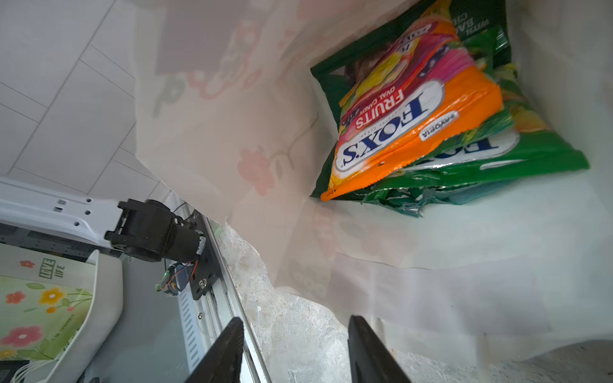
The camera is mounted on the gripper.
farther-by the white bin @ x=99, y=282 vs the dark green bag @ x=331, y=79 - 10 in
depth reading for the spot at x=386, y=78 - 7 in
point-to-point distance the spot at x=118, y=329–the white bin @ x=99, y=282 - 5 in
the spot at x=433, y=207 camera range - 9 in
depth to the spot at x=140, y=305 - 20 in
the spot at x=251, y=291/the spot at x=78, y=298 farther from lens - the spot at x=78, y=298
